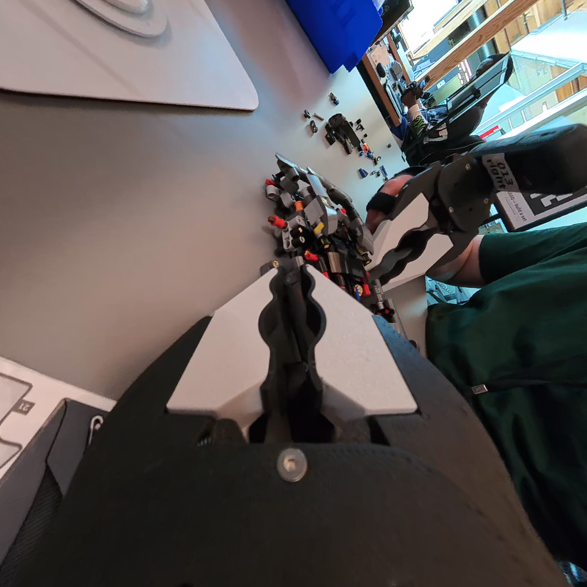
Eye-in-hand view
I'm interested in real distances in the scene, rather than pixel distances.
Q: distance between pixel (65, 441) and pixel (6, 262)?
about 6.7 cm
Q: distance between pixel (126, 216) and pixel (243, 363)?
about 10.3 cm
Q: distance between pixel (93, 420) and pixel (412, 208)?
about 26.5 cm
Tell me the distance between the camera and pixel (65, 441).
about 8.5 cm
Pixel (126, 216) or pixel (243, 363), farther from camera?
pixel (126, 216)
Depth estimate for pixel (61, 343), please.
about 9.3 cm
